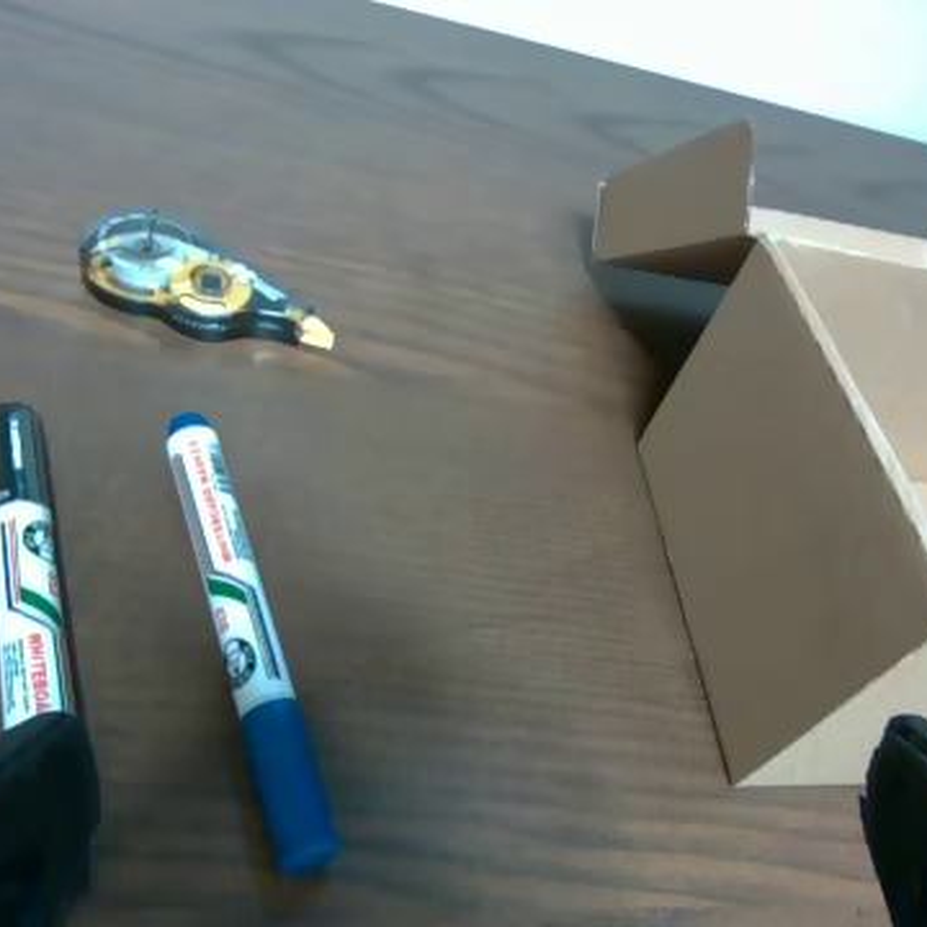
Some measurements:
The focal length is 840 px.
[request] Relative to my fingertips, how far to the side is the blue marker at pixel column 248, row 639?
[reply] My estimate is 5.8 centimetres left.
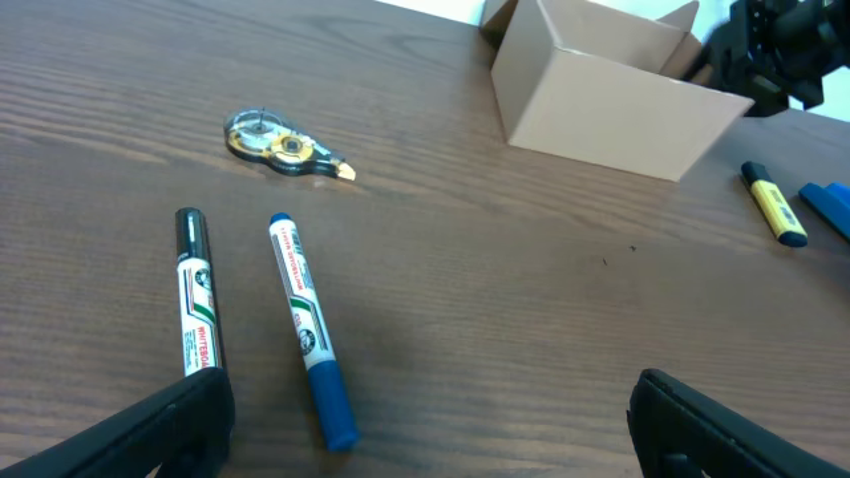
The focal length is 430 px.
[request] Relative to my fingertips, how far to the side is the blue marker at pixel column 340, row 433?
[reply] My estimate is 3.8 centimetres left.
